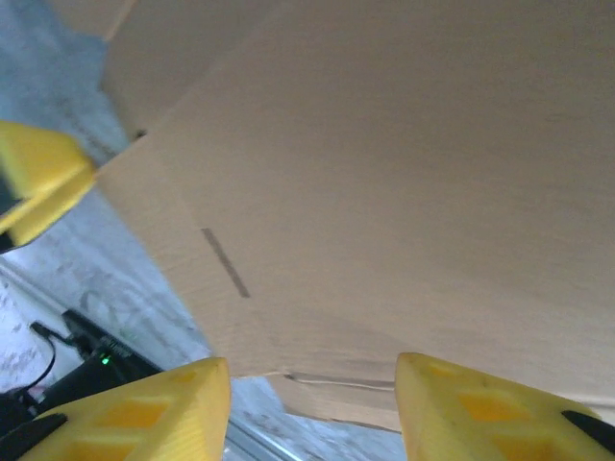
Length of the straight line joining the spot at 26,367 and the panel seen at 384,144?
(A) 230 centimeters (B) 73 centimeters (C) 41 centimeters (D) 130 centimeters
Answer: (B) 73 centimeters
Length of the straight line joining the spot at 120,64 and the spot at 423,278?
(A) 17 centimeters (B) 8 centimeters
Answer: (A) 17 centimeters
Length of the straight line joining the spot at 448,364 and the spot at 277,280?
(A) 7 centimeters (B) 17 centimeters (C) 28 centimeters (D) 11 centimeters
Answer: (D) 11 centimeters
